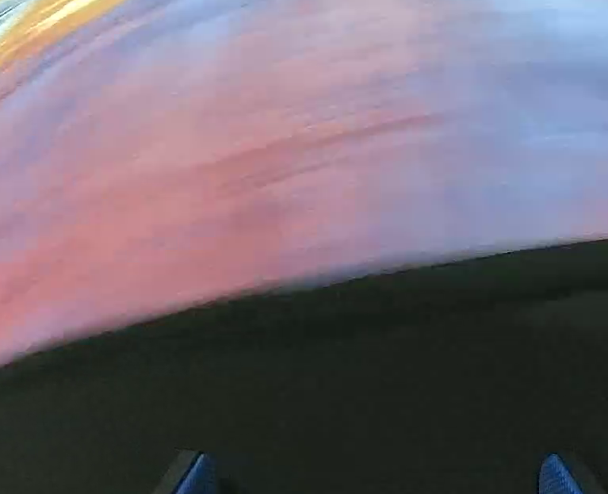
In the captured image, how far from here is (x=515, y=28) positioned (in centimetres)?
17.5

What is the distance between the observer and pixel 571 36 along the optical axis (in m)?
0.165

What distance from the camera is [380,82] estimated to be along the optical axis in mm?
178

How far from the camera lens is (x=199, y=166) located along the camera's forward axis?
18.5 centimetres

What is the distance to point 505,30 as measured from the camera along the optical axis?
17.6 centimetres

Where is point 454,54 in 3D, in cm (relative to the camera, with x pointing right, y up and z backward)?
(5.6, 7.8, -17.5)

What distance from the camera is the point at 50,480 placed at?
0.439ft

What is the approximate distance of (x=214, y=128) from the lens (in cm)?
19.5

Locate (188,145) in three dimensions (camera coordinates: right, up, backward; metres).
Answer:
(-0.048, 0.042, -0.195)

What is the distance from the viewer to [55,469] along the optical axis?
0.446 ft

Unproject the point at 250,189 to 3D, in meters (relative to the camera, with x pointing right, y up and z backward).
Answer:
(-0.019, 0.020, -0.168)

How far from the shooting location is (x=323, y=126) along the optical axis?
0.174m
